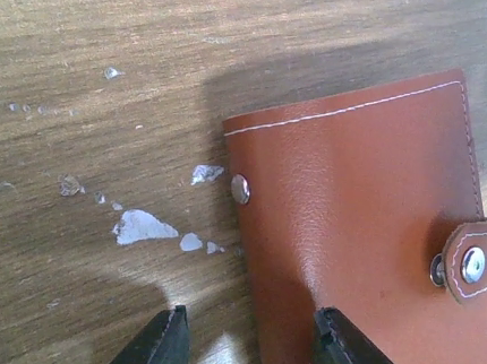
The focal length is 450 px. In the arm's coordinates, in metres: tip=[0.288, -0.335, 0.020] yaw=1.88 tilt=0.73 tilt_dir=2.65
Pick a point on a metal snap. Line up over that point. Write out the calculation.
Metal snap: at (475, 258)
Going straight down, the gripper lands at: (223, 325)
Error right in the image ≈ 0.061 m
Error up in the image ≈ 0.013 m
Image right, in the arm's axes = (cos(yaw), sin(yaw)) = (cos(1.88), sin(1.88)) = (-0.304, 0.953)
Image up, in the arm's axes = (-sin(yaw), cos(yaw)) = (-0.953, -0.304)
Move = error right × image right + error up × image up = 0.061 × (-0.304, 0.953) + 0.013 × (-0.953, -0.304) = (-0.031, 0.054) m
Goal = tip + move = (0.288, -0.335) + (-0.031, 0.054) = (0.257, -0.281) m
Distance to move = √((-0.031)² + 0.054²) = 0.062 m
Already lined up (within 0.02 m)? 0.062 ≥ 0.02, so no
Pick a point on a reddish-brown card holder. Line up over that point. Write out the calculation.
Reddish-brown card holder: at (358, 180)
Going straight down, the gripper lands at: (223, 325)
Error right in the image ≈ 0.026 m
Error up in the image ≈ 0.034 m
Image right, in the arm's axes = (cos(yaw), sin(yaw)) = (cos(1.88), sin(1.88)) = (-0.304, 0.953)
Image up, in the arm's axes = (-sin(yaw), cos(yaw)) = (-0.953, -0.304)
Move = error right × image right + error up × image up = 0.026 × (-0.304, 0.953) + 0.034 × (-0.953, -0.304) = (-0.040, 0.014) m
Goal = tip + move = (0.288, -0.335) + (-0.040, 0.014) = (0.248, -0.321) m
Distance to move = √((-0.040)² + 0.014²) = 0.042 m
Already lined up (within 0.02 m)? 0.042 ≥ 0.02, so no
